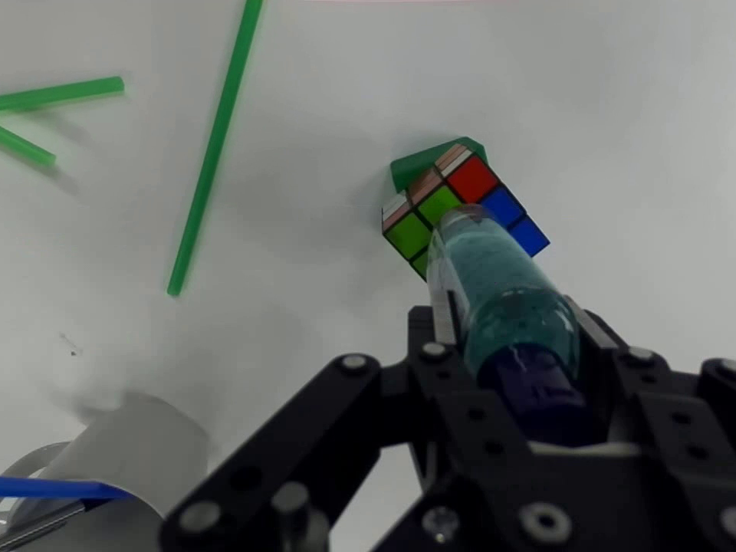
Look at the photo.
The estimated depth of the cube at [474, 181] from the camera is 22.0 cm.
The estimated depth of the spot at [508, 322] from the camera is 14.1 cm.
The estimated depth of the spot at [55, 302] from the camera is 35.6 cm.
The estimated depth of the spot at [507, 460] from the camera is 8.3 cm.
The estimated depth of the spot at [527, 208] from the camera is 32.8 cm.
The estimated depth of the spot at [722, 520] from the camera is 6.9 cm.
